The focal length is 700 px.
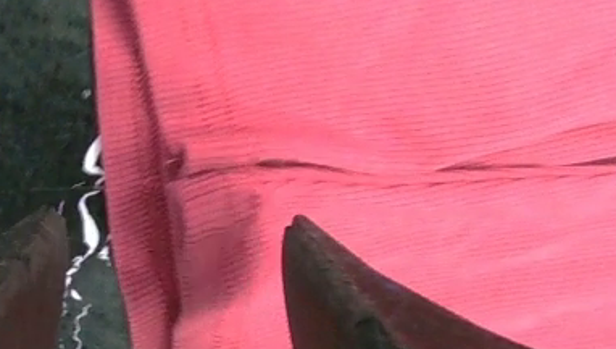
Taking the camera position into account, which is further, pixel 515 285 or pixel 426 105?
pixel 515 285

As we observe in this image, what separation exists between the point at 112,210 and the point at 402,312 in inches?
3.49

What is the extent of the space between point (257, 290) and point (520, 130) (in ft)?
0.240

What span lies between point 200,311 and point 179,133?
4.6cm

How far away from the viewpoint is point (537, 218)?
0.629 ft

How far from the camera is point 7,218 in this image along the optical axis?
0.164 metres

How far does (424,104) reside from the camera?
0.167 m

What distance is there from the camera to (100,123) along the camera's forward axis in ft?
0.505

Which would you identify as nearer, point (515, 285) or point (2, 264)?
point (2, 264)

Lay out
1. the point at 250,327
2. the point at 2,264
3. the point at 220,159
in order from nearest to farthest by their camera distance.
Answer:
1. the point at 2,264
2. the point at 220,159
3. the point at 250,327

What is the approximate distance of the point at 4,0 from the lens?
0.146 meters

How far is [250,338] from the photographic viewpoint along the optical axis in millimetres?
179

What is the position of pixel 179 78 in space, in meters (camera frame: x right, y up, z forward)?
(-0.028, 0.021, 0.150)

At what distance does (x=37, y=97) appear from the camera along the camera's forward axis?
0.156 meters

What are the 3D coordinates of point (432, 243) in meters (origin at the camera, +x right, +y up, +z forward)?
(0.030, -0.017, 0.185)

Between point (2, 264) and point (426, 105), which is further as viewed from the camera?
point (426, 105)

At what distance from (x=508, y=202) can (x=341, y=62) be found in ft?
0.198

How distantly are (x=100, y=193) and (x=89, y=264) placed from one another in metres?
0.020

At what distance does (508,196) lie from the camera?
7.35 inches

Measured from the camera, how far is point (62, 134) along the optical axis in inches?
6.32

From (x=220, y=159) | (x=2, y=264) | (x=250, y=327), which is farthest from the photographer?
(x=250, y=327)

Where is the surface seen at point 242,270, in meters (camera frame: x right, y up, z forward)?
(-0.017, -0.023, 0.172)

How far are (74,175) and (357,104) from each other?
7.0cm
